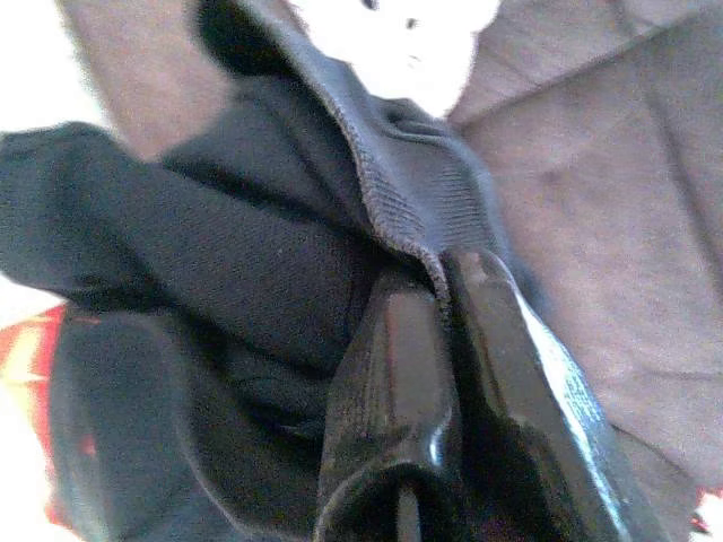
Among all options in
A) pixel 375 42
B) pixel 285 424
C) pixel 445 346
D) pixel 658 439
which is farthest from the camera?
pixel 658 439

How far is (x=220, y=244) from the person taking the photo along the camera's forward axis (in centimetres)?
9.0

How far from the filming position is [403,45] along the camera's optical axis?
0.61m

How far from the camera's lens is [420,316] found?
0.06m

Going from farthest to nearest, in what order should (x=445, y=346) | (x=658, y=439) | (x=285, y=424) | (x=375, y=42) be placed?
(x=658, y=439), (x=375, y=42), (x=285, y=424), (x=445, y=346)

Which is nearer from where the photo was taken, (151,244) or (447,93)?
(151,244)

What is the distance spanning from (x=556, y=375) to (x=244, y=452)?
2.15 inches

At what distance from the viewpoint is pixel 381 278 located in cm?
7.8

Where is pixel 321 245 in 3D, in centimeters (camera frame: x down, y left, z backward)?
(-0.4, 0.7, -9.2)

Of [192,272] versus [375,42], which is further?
[375,42]

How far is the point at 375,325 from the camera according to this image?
62 mm

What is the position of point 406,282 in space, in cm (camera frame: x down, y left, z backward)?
(0.3, -0.8, -7.4)

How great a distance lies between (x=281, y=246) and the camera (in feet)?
0.29

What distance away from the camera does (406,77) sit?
2.103ft

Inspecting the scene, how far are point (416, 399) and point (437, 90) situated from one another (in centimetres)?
67.0

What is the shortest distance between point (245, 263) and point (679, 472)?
1.13m

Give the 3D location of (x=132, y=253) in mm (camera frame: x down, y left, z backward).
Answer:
(-2, 46, -94)

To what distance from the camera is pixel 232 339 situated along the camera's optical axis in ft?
0.30

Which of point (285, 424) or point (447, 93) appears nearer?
point (285, 424)

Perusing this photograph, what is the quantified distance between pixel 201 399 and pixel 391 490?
0.05m

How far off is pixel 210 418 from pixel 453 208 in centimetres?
6.7

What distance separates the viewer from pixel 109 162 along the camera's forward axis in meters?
0.10
